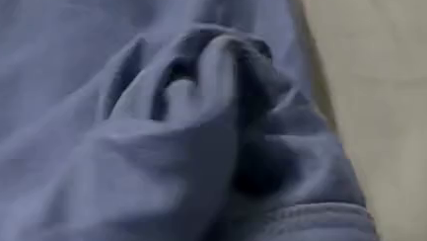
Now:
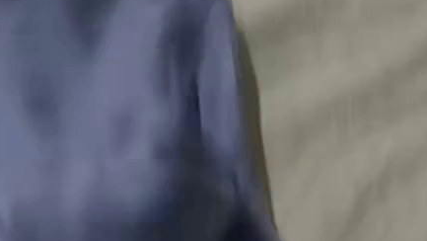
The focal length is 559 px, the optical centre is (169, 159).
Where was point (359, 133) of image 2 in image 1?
out of view
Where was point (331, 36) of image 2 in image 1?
out of view
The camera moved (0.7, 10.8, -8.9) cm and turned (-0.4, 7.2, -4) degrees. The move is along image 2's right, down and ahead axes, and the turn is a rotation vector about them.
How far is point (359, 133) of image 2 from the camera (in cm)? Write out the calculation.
In image 1: out of view, so can't triangulate
Depth ≈ 25.6 cm
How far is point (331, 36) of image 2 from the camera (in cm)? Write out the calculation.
In image 1: out of view, so can't triangulate
Depth ≈ 28.9 cm
